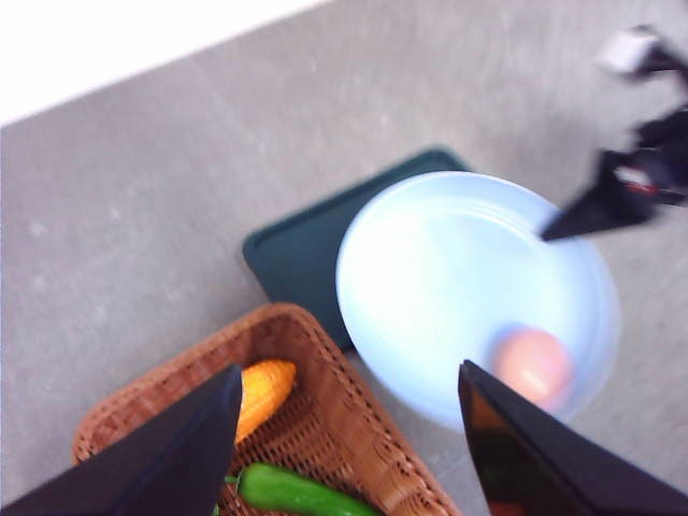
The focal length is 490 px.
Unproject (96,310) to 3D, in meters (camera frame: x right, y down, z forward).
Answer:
(-0.257, 0.052, 0.483)

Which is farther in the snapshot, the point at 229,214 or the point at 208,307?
the point at 229,214

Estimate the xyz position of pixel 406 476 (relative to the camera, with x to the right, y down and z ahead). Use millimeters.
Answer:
(34, 152, 339)

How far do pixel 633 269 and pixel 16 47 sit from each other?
2.444 feet

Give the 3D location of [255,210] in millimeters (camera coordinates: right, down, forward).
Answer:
(-116, -53, 552)

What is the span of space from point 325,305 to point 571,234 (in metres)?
0.229

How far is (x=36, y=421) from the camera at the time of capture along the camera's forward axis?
1.382ft

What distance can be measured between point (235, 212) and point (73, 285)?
17.9 centimetres

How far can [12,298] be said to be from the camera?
49.1cm

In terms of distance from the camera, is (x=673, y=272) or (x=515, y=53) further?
(x=515, y=53)

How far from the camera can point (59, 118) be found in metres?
0.644

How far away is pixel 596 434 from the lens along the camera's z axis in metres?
0.411

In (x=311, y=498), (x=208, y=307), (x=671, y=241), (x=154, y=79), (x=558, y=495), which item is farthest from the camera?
(x=154, y=79)

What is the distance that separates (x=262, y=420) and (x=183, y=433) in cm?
31.8

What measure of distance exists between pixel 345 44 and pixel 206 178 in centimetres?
31.4

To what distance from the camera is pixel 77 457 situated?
34.1 cm

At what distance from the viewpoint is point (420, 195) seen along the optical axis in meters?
0.378

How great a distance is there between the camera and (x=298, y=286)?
48.9 cm

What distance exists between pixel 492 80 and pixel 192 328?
512 mm

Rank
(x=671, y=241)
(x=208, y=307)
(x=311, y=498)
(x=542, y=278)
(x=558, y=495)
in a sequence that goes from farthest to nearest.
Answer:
(x=671, y=241)
(x=208, y=307)
(x=542, y=278)
(x=311, y=498)
(x=558, y=495)

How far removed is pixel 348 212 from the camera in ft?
1.778

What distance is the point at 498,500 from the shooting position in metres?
0.102

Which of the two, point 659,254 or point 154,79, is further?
point 154,79
